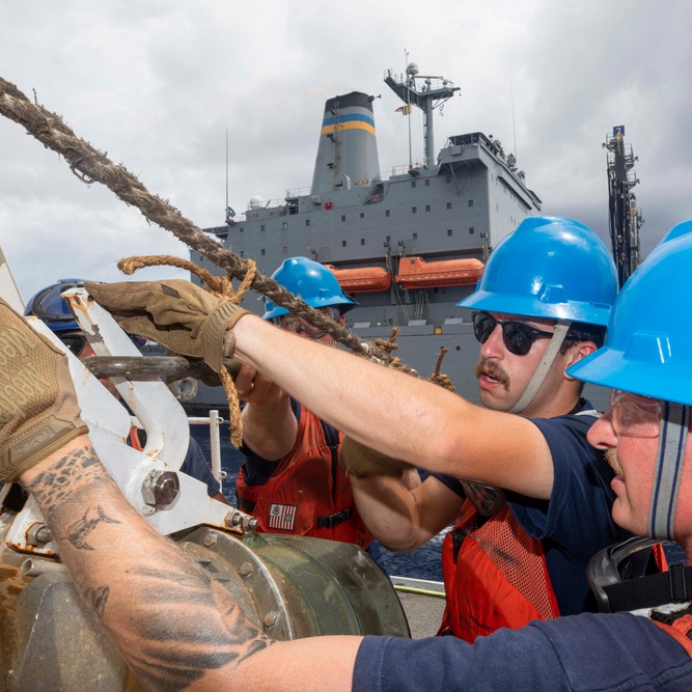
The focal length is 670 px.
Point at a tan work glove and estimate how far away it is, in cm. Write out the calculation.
Position in the image: (172, 314)
Edges: (85, 285), (230, 339)
Size in the image = √((230 − 85)² + (339 − 285)²) = 155 px
True size ≈ 17.9 cm
Distance from the camera = focal length × true size / size in the image = 670 × 17.9 / 155 = 77.4 cm
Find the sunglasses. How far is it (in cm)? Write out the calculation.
Position in the image: (509, 332)
Edges: (472, 323), (552, 335)
Size in the image = √((552 − 472)² + (335 − 323)²) = 81 px
True size ≈ 12.9 cm
Distance from the camera = focal length × true size / size in the image = 670 × 12.9 / 81 = 106.7 cm
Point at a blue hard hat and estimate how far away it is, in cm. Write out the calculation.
Position in the image: (548, 274)
Edges: (457, 303), (616, 270)
Size in the image = √((616 − 457)² + (303 − 270)²) = 162 px
True size ≈ 27.6 cm
Distance from the camera = focal length × true size / size in the image = 670 × 27.6 / 162 = 114.1 cm
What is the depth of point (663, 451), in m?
0.641
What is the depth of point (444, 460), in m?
0.692
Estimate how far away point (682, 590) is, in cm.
59.8
